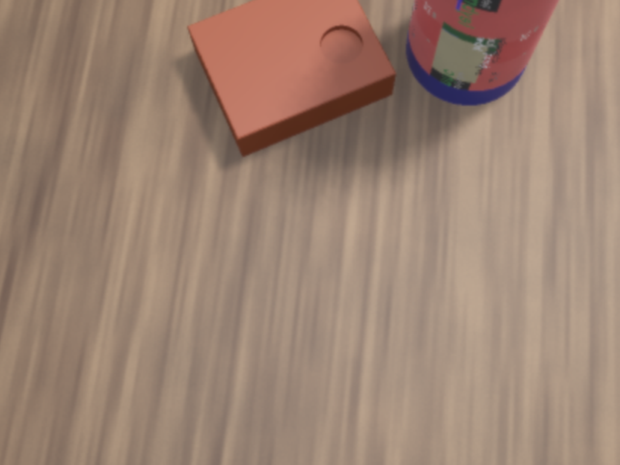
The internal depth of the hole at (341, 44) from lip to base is 0.004 m.
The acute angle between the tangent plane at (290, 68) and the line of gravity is 90 degrees.
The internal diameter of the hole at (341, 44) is 0.018 m.
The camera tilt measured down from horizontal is 74 degrees.
